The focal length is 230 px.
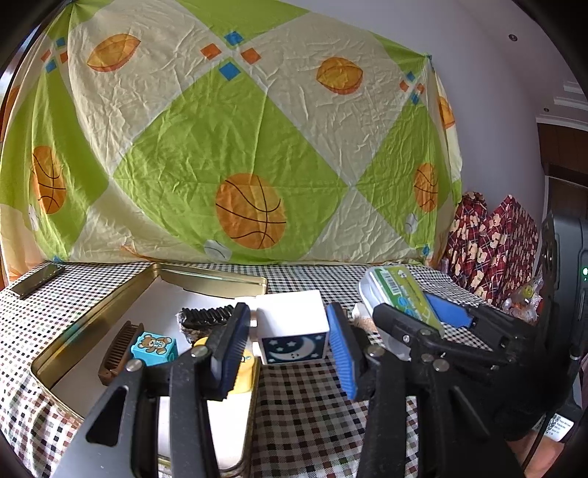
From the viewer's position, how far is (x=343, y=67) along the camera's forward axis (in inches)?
16.51

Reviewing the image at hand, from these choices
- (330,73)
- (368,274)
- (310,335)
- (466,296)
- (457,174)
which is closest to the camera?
(310,335)

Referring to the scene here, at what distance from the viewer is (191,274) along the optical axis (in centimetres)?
34.2

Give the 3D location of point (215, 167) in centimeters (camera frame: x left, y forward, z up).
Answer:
(14.1, 40.4, 16.5)

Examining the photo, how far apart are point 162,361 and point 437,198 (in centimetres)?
83.1

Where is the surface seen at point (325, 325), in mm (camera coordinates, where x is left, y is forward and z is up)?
(-20, 110, -38)

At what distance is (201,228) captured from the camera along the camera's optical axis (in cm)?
43.8

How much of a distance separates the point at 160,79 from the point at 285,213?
1.355ft

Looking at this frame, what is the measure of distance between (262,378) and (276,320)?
0.134 m

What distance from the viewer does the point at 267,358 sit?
0.384 feet

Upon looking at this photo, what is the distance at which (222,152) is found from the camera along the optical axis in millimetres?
400

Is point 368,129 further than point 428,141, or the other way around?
point 428,141

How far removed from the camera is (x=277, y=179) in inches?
17.89

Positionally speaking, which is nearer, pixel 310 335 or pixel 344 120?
pixel 310 335

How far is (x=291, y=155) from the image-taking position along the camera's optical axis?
44.9 cm

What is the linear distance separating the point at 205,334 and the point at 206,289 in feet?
0.446

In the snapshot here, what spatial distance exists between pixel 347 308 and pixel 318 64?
0.552 metres

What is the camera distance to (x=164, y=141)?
0.354 meters

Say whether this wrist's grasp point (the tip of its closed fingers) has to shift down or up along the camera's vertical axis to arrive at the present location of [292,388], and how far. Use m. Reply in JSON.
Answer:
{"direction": "down", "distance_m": 0.104}

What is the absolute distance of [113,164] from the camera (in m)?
0.333

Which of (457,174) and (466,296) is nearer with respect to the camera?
(466,296)

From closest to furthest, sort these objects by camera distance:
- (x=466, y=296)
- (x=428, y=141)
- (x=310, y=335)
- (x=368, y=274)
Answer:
(x=310, y=335) → (x=368, y=274) → (x=466, y=296) → (x=428, y=141)

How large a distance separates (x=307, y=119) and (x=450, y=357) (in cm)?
49.5

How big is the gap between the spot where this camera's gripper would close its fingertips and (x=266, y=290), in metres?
0.185

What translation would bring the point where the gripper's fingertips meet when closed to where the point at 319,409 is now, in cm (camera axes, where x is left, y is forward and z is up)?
(-3.0, 4.2, -11.4)

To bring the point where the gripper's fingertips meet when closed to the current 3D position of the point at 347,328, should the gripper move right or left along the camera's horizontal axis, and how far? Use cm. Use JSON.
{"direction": "right", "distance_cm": 2.6}

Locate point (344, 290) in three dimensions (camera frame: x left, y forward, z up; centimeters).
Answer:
(-11.7, 44.6, -8.0)
